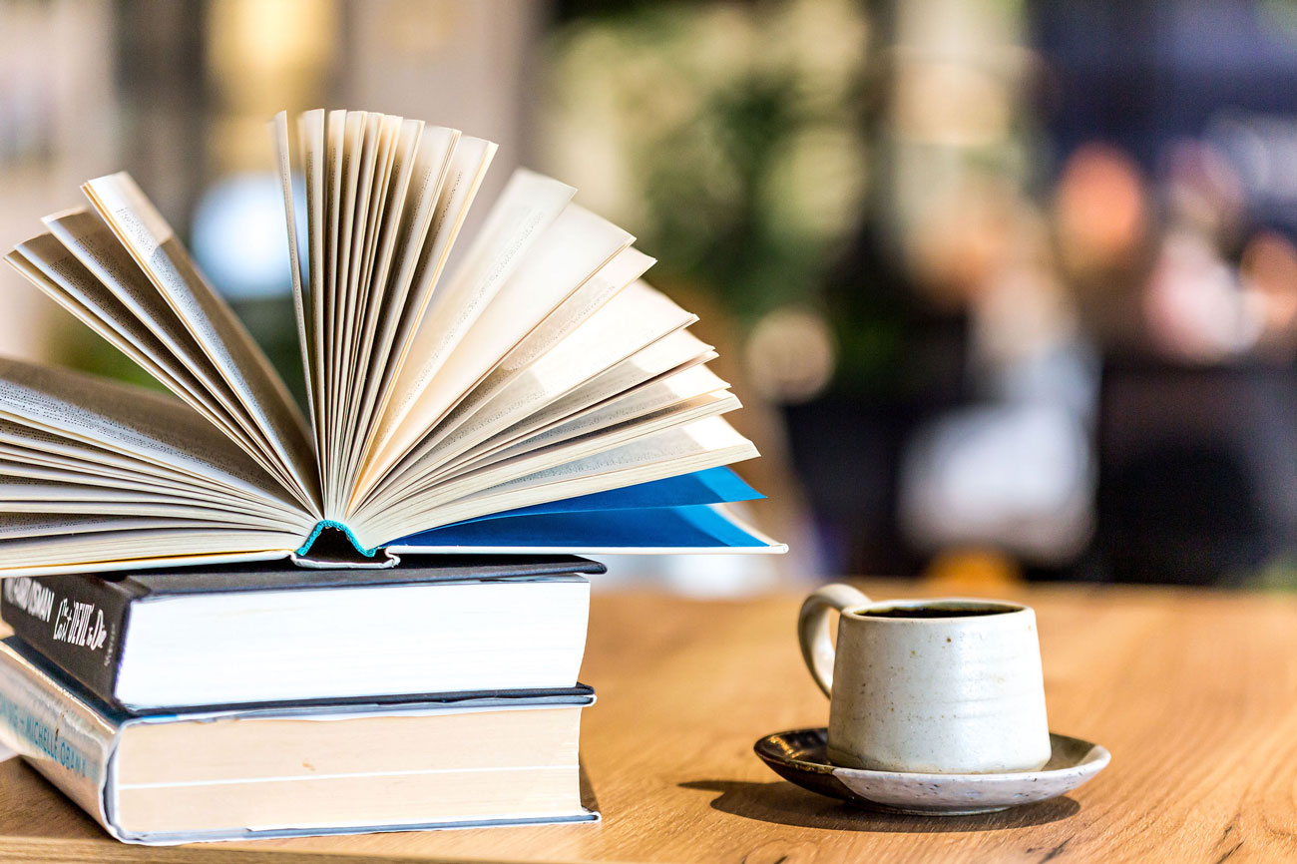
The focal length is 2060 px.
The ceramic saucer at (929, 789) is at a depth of 69.0 centimetres.
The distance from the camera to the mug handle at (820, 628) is 78.1 centimetres.
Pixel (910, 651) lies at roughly 70.3 centimetres from the camera.
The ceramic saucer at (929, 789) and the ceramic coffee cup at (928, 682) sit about 3.6 centimetres from each other.
